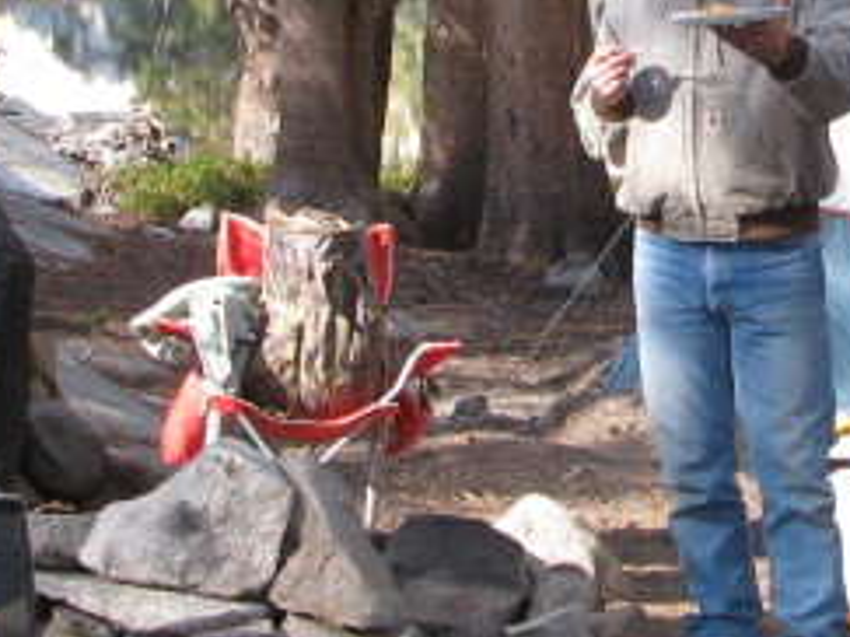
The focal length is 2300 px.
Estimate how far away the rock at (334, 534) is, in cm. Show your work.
Edge pixels: (327, 465), (328, 626)
Actual size ≈ 29.6 cm
Size in the image = √((328 − 327)² + (626 − 465)²) = 161 px
Depth = focal length × actual size / size in the image = 2300 × 29.6 / 161 = 422.9 cm
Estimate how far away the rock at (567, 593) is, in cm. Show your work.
Edge pixels: (528, 605), (600, 597)
Actual size ≈ 15.5 cm
Size in the image = √((600 − 528)² + (605 − 597)²) = 72 px
Depth = focal length × actual size / size in the image = 2300 × 15.5 / 72 = 495.1 cm
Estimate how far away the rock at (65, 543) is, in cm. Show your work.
Edge pixels: (27, 520), (94, 520)
Actual size ≈ 12.8 cm
Size in the image = 94 − 27 = 67 px
Depth = focal length × actual size / size in the image = 2300 × 12.8 / 67 = 439.4 cm
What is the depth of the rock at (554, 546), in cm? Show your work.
Edge pixels: (520, 496), (629, 598)
Actual size ≈ 35.3 cm
Size in the image = √((629 − 520)² + (598 − 496)²) = 149 px
Depth = focal length × actual size / size in the image = 2300 × 35.3 / 149 = 544.9 cm
